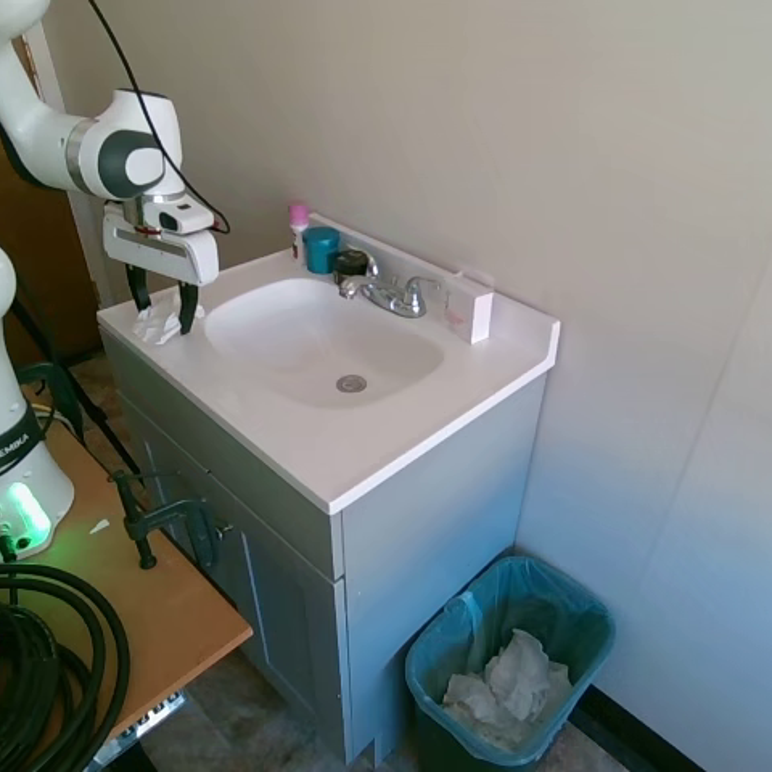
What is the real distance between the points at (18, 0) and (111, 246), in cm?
41.6
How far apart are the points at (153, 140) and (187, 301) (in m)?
0.243
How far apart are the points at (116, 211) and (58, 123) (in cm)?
18.1
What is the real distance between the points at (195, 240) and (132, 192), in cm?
11.0
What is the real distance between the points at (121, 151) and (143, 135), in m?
0.047
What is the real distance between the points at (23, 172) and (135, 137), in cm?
15.8
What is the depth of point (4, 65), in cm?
72.2
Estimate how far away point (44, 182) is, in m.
0.820
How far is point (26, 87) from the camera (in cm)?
76.5
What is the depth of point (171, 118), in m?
0.865
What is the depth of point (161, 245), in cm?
93.8
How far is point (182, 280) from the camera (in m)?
0.955
